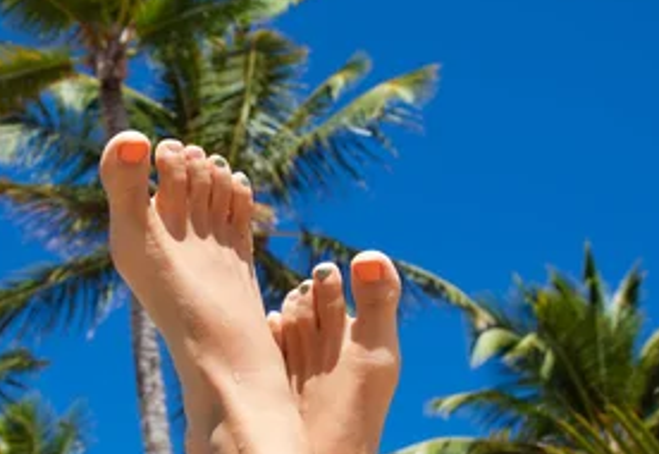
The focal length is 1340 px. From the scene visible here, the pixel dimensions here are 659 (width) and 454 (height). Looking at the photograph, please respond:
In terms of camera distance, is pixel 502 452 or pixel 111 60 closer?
pixel 111 60

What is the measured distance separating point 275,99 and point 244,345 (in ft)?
30.8

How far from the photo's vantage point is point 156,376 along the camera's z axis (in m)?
9.82

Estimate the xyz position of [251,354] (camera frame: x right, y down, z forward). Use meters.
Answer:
(-0.14, 0.23, 2.41)

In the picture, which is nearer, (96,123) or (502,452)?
(96,123)

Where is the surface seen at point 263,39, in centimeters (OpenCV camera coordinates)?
(-58, -164, 1176)

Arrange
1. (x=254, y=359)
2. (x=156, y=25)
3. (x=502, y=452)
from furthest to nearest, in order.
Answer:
(x=502, y=452), (x=156, y=25), (x=254, y=359)

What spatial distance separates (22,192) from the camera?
10.8 meters

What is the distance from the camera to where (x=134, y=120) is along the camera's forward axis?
38.4ft

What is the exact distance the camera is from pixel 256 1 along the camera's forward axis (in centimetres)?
1079

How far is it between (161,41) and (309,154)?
1.72 meters

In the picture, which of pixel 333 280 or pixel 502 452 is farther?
pixel 502 452

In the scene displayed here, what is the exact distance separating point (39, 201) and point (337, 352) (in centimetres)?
851

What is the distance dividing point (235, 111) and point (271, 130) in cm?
36

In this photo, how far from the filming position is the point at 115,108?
1048 centimetres

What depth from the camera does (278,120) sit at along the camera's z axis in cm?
1175

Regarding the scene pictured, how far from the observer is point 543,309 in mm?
14459

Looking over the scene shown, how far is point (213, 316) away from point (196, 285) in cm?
11

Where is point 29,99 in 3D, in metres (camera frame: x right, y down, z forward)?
(-2.36, -1.00, 10.50)

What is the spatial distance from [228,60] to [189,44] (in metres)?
0.79

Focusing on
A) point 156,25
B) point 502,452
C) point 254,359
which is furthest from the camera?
point 502,452

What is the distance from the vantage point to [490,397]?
1503 cm

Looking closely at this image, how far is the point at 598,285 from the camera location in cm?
1626
